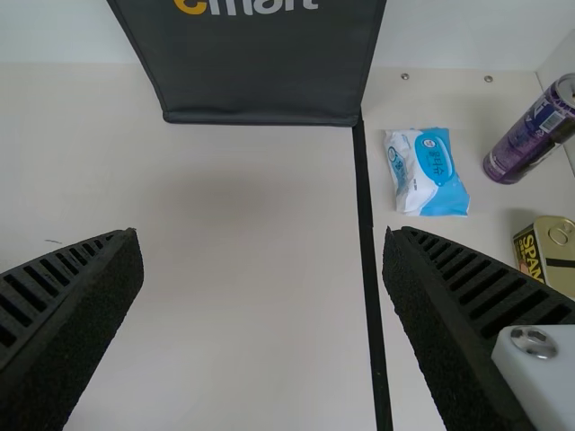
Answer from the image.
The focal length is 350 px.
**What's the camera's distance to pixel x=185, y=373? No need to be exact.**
Somewhere near 39 cm.

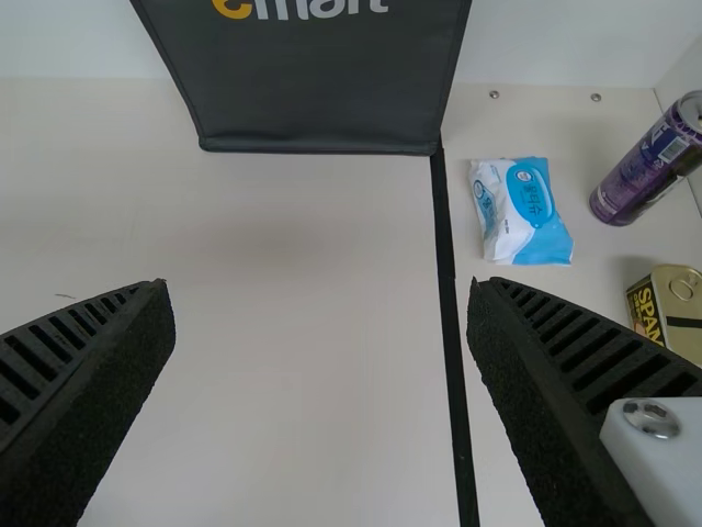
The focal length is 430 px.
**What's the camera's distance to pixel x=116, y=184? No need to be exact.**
Somewhere near 51 cm.

